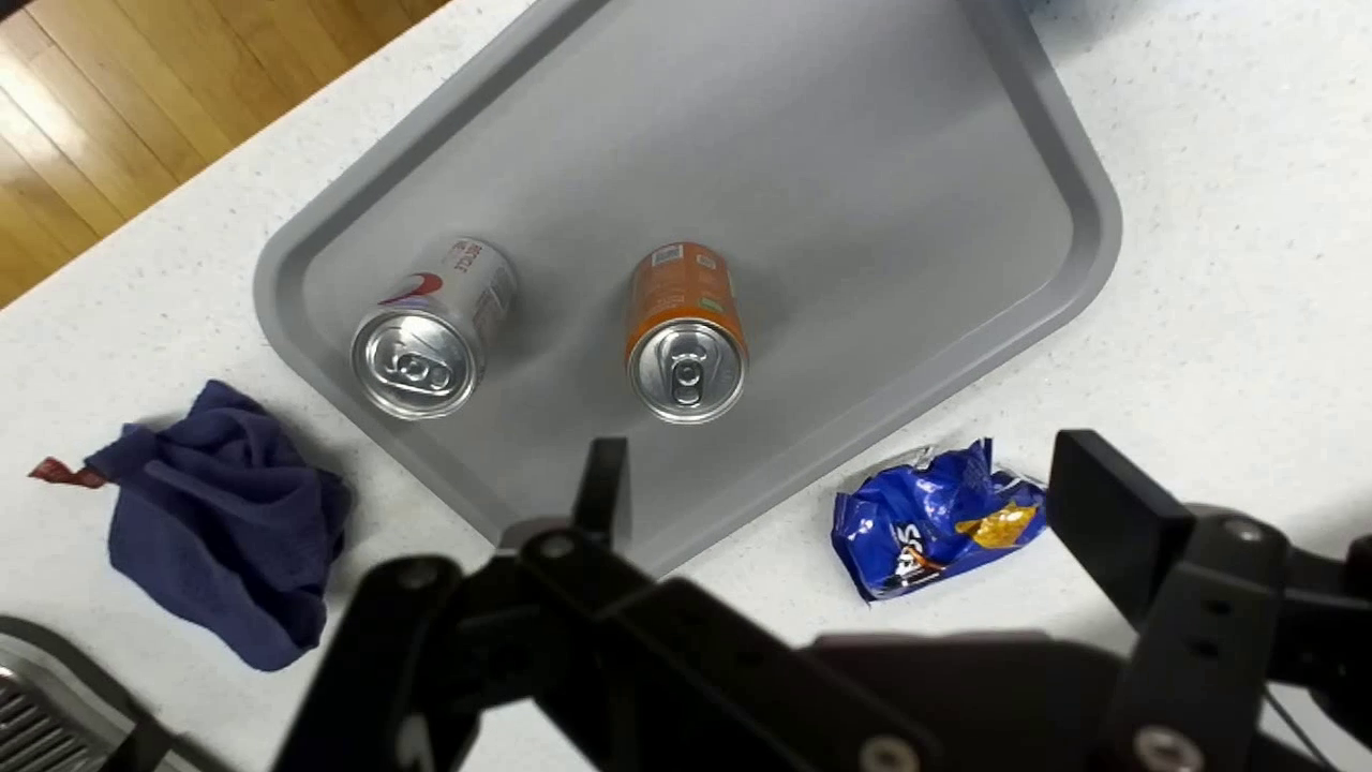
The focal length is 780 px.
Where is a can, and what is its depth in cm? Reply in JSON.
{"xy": [688, 346], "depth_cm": 34.7}
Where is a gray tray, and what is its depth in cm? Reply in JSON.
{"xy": [840, 137], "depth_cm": 40.9}
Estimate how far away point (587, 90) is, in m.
0.394
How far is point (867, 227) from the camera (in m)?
0.431
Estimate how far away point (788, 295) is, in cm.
44.7
